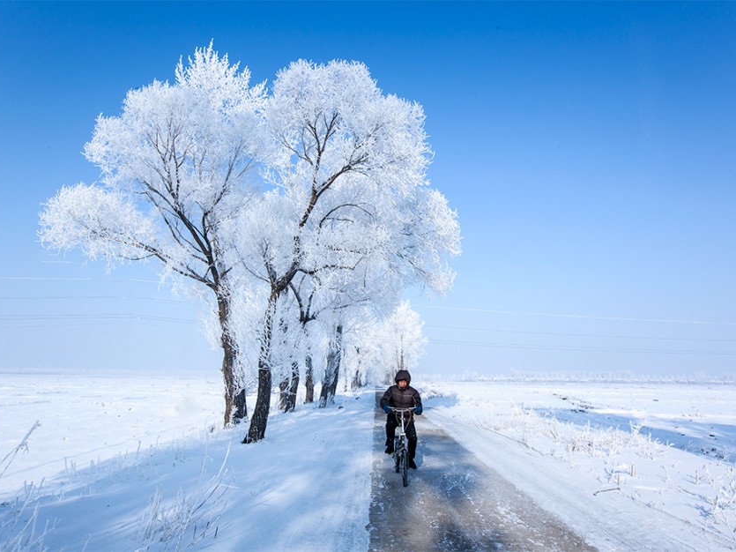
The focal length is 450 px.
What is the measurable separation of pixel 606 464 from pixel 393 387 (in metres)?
4.71

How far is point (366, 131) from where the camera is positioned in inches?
483

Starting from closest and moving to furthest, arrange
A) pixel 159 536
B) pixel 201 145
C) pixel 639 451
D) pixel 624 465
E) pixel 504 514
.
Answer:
pixel 159 536 < pixel 504 514 < pixel 624 465 < pixel 639 451 < pixel 201 145

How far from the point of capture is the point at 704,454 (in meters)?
11.8

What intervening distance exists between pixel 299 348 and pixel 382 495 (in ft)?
22.1

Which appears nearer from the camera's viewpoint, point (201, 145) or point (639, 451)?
point (639, 451)

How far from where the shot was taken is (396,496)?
684cm

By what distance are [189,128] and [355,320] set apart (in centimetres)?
1033

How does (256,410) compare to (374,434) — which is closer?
(256,410)

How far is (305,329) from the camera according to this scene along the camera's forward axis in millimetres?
16301

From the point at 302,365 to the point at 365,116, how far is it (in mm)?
7613

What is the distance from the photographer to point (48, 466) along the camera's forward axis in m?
11.0

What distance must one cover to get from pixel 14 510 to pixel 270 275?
26.4ft

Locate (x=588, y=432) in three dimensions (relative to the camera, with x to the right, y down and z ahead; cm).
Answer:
(663, 470, 1339)

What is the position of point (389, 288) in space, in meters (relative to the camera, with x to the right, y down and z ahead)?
(0.78, 0.47, 16.58)

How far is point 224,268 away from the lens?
49.6 feet

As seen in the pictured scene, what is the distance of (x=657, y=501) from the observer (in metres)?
6.74

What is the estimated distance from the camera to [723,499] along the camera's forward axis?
6616 mm

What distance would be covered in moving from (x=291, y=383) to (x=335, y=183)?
6620 millimetres

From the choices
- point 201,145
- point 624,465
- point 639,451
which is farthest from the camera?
point 201,145

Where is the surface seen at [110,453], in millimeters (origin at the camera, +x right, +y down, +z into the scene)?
(-7473, 5150, 13120)

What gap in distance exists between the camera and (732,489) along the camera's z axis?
7147 mm

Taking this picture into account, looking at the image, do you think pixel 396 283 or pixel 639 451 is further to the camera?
pixel 396 283
